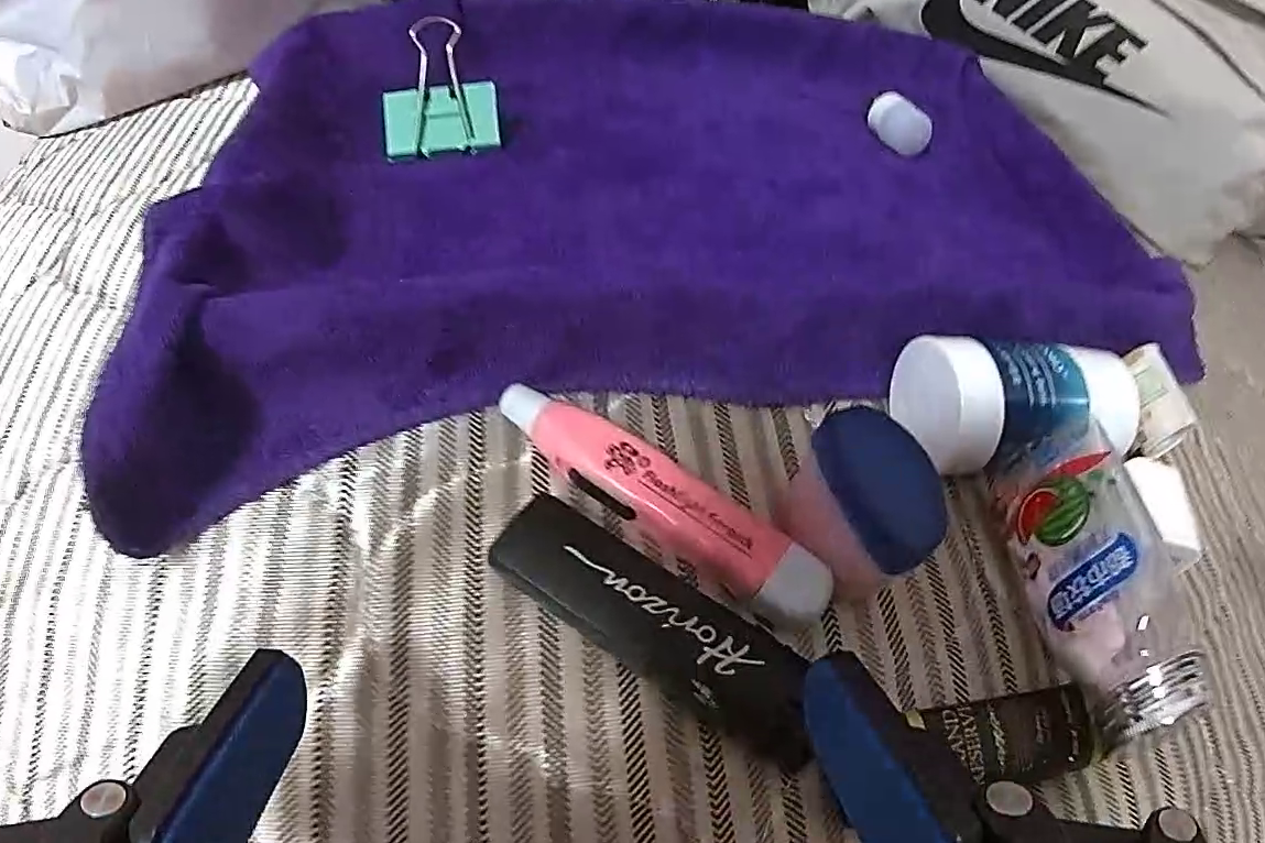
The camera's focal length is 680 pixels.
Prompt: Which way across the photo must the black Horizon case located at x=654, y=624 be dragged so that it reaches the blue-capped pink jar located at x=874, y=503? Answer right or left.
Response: Right

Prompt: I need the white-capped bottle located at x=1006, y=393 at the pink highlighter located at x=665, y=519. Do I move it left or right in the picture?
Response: Left

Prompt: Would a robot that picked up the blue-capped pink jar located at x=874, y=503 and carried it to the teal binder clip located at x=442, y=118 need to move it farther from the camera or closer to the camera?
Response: Farther

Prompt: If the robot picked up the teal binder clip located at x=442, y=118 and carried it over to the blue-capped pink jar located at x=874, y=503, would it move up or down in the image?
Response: Down

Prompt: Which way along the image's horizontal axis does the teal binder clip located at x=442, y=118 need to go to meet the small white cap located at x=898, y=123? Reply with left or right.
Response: Right

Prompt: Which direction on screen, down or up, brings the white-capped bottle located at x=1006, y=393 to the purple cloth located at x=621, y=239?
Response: Up

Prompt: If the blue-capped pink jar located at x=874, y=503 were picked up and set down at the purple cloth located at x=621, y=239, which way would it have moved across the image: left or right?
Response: Left

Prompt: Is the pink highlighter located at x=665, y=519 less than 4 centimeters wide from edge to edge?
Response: Yes

